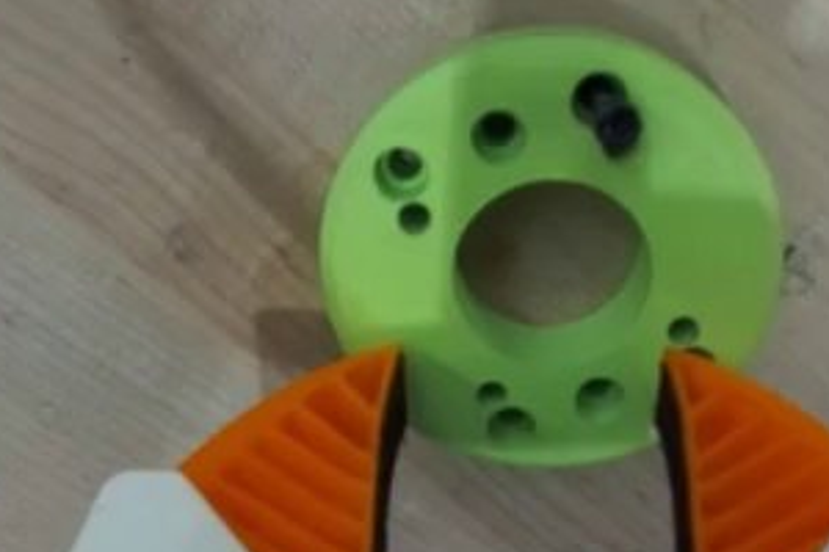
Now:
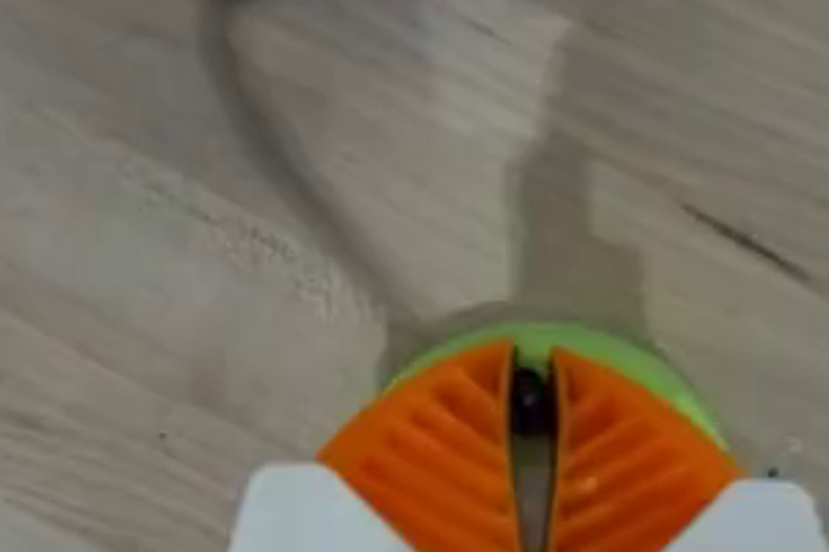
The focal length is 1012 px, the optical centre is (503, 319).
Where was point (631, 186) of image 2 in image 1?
out of view
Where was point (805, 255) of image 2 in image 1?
out of view
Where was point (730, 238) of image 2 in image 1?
out of view
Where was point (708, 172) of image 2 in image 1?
out of view
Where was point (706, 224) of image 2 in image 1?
out of view
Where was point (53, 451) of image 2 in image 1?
out of view
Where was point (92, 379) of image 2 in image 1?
out of view
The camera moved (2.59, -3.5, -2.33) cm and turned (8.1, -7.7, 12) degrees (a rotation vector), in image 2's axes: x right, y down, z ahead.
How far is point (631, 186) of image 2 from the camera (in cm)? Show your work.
Same point in image 1: out of view, so can't triangulate
Estimated depth ≈ 21.1 cm
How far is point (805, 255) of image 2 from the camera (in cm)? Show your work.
Same point in image 1: out of view, so can't triangulate
Estimated depth ≈ 21.3 cm
